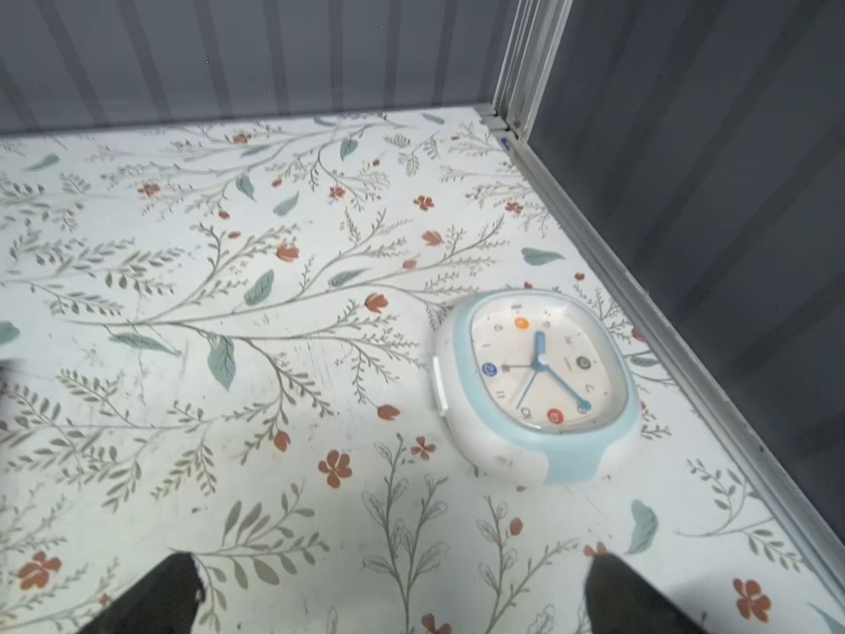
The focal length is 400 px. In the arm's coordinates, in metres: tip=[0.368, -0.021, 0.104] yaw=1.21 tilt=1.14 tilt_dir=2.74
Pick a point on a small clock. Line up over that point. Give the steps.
Small clock: at (536, 382)
Where the gripper would land: (373, 625)
Gap right in the image ≈ 0.078 m
Gap up in the image ≈ 0.093 m
Image right, in the arm's axes = (cos(yaw), sin(yaw)) = (cos(1.21), sin(1.21)) = (0.353, 0.936)
Image up, in the arm's axes = (-sin(yaw), cos(yaw)) = (-0.936, 0.353)
Move = gap right · image right + gap up · image up = 0.078 · (0.353, 0.936) + 0.093 · (-0.936, 0.353) = (-0.060, 0.106) m
New position = tip + move = (0.368, -0.021) + (-0.060, 0.106) = (0.308, 0.085) m
Length of the move = √((-0.060)² + 0.106²) = 0.122 m
Lined up to begin with (within 0.02 m)? 0.122 ≥ 0.02, so no
